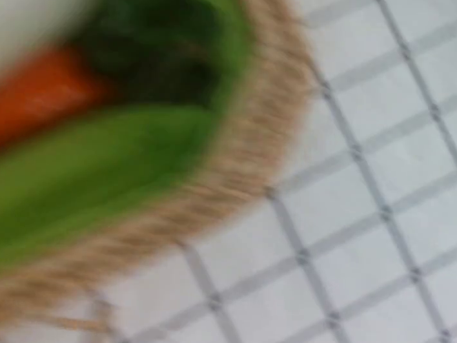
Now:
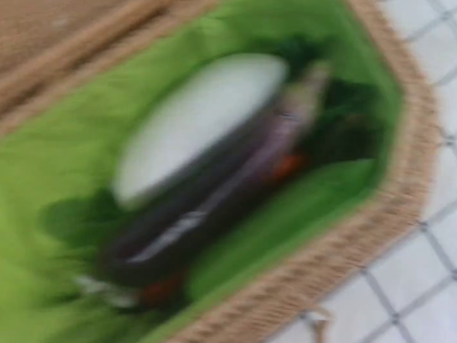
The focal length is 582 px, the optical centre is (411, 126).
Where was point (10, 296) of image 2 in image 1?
out of view
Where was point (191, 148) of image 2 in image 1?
out of view
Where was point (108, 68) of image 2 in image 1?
out of view
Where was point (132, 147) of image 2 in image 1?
out of view
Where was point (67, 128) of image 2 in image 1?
out of view
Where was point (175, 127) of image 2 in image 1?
out of view
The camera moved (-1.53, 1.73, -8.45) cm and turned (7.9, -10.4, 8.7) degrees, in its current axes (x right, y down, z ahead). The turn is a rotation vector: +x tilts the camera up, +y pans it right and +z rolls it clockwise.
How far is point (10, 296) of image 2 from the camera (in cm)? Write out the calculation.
Match in image 1: out of view, so can't triangulate
Depth ≈ 32.5 cm
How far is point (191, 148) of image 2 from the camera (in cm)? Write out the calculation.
Match in image 1: out of view, so can't triangulate
Depth ≈ 32.8 cm
